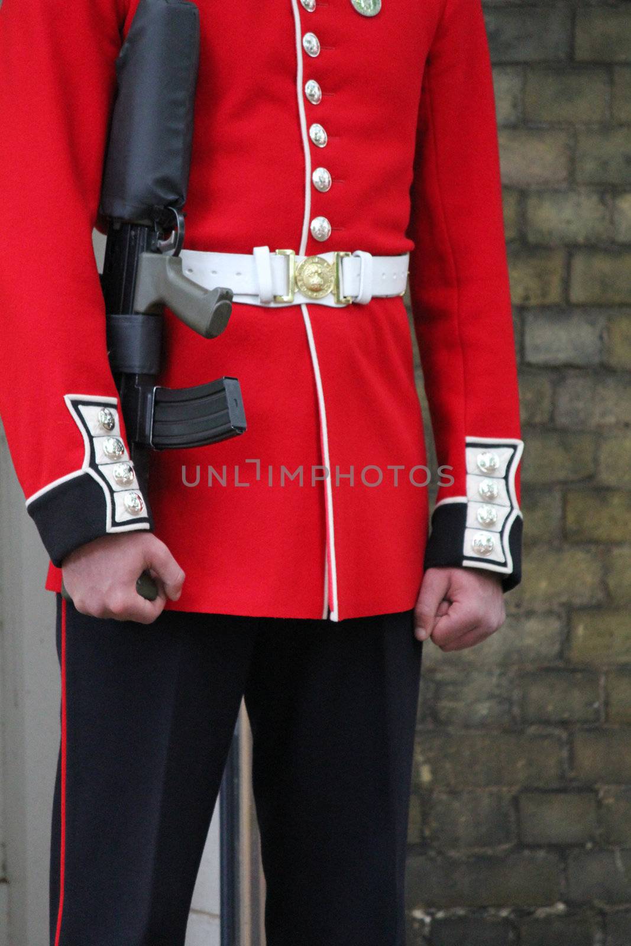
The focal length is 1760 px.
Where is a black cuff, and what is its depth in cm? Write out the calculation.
Position in the image: (78, 515)
Edge pixels: (34, 520), (148, 510)
Size in the image = √((148 - 34)² + (520 - 510)²) = 114 px
Actual size ≈ 13.1 cm
Depth = focal length · actual size / size in the image = 1760 · 13.1 / 114 = 202.2 cm
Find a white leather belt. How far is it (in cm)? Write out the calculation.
Position in the image: (298, 277)
Edge pixels: (184, 272), (406, 280)
Size in the image = √((406 - 184)² + (280 - 272)²) = 222 px
Actual size ≈ 27.4 cm
Depth = focal length · actual size / size in the image = 1760 · 27.4 / 222 = 217.2 cm
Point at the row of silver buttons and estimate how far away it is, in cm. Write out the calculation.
Position in the image: (119, 468)
Edge pixels: (101, 408), (137, 515)
Size in the image = √((137 - 101)² + (515 - 408)²) = 113 px
Actual size ≈ 13.1 cm
Depth = focal length · actual size / size in the image = 1760 · 13.1 / 113 = 204.0 cm
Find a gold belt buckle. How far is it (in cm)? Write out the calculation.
Position in the image: (314, 277)
Edge pixels: (288, 274), (340, 280)
Size in the image = √((340 - 288)² + (280 - 274)²) = 52 px
Actual size ≈ 6.6 cm
Depth = focal length · actual size / size in the image = 1760 · 6.6 / 52 = 223.4 cm
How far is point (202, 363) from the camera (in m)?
2.146
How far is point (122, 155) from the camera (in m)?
2.090
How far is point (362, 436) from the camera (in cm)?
222.4
